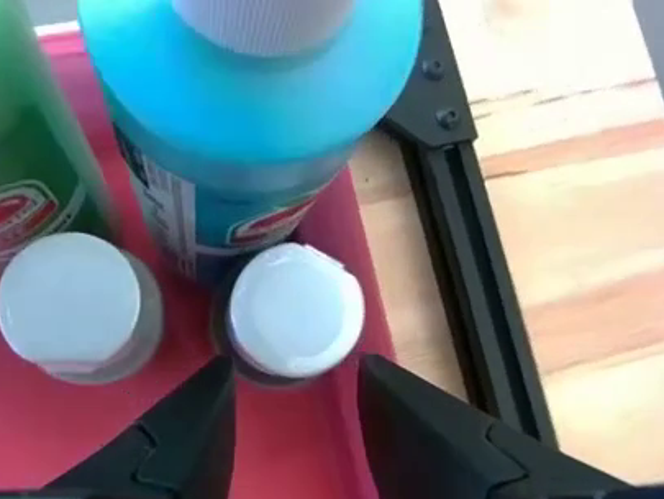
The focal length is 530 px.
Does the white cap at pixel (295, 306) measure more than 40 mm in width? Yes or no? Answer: no
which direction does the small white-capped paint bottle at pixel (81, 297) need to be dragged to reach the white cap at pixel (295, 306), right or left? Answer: right
